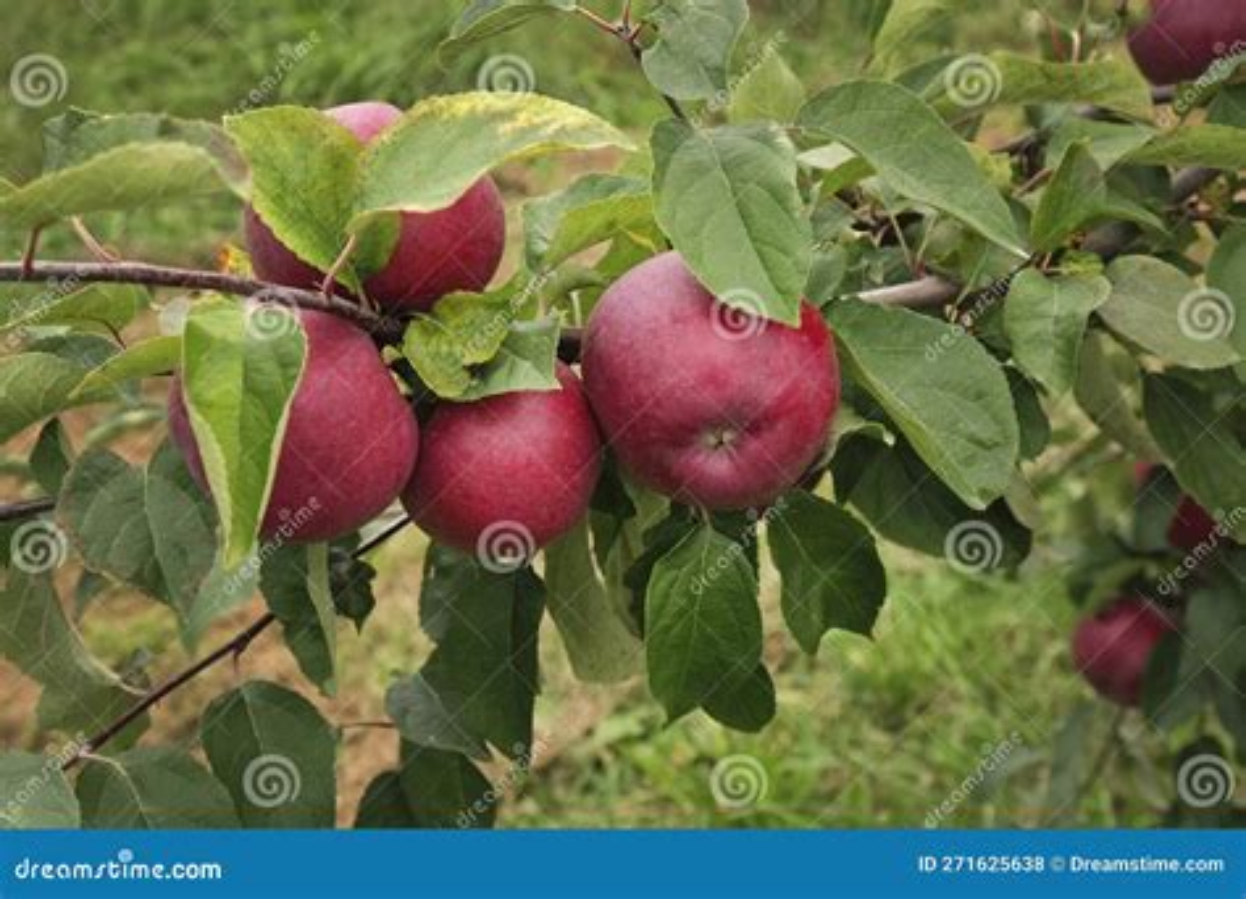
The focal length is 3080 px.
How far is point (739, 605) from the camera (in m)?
0.925
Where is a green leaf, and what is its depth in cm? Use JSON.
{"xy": [469, 148], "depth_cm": 82.1}
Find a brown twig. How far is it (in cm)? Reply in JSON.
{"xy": [206, 663], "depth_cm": 103.6}
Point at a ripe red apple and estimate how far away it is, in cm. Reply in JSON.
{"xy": [416, 245], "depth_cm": 86.9}
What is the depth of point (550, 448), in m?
0.876
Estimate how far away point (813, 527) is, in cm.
96.0
